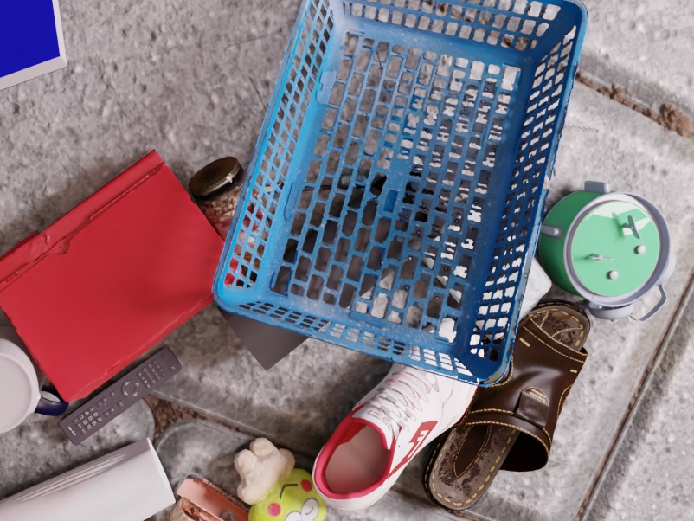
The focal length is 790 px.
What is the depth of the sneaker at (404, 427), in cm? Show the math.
Edge pixels: (444, 376), (325, 502)
Actual size across the line of sight ≈ 17.8 cm
Apparent size = √((444 - 325)² + (502 - 376)²) = 173 px
Distance = focal length × actual size / apparent size = 790 × 17.8 / 173 = 81.3 cm
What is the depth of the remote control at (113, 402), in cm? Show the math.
Edge pixels: (65, 435), (176, 356)
Actual size across the line of sight ≈ 14.2 cm
Apparent size = √((176 - 65)² + (435 - 356)²) = 136 px
Distance = focal length × actual size / apparent size = 790 × 14.2 / 136 = 82.5 cm
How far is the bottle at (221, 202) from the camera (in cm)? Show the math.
Edge pixels: (190, 177), (228, 232)
Actual size across the line of sight ≈ 6.7 cm
Apparent size = √((228 - 190)² + (232 - 177)²) = 67 px
Distance = focal length × actual size / apparent size = 790 × 6.7 / 67 = 79.0 cm
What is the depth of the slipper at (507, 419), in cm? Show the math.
Edge pixels: (584, 310), (445, 508)
Actual size across the line of sight ≈ 26.2 cm
Apparent size = √((584 - 445)² + (508 - 310)²) = 242 px
Distance = focal length × actual size / apparent size = 790 × 26.2 / 242 = 85.5 cm
